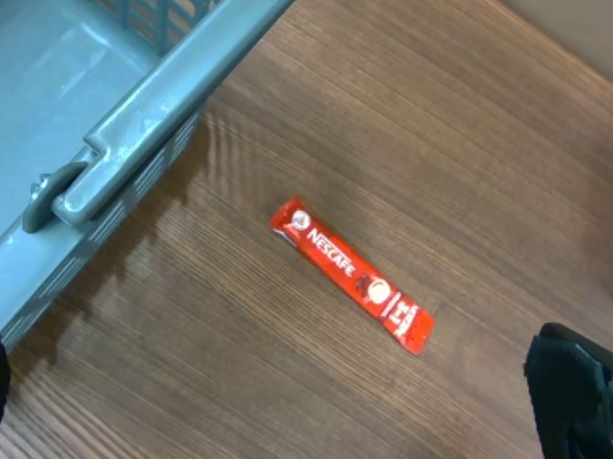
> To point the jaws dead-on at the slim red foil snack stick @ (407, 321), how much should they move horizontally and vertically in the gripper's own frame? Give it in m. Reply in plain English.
To center the slim red foil snack stick @ (407, 321) on the tool axis, the gripper moves 0.110 metres right and 0.223 metres down.
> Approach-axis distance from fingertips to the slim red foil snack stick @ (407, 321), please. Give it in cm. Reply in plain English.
Moving straight along its axis, the tool tip reaches the level of the slim red foil snack stick @ (407, 321) after 25.3 centimetres.
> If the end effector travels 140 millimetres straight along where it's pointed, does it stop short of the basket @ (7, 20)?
Yep
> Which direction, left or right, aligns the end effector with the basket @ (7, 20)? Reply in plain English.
The basket @ (7, 20) lies to the gripper's left.
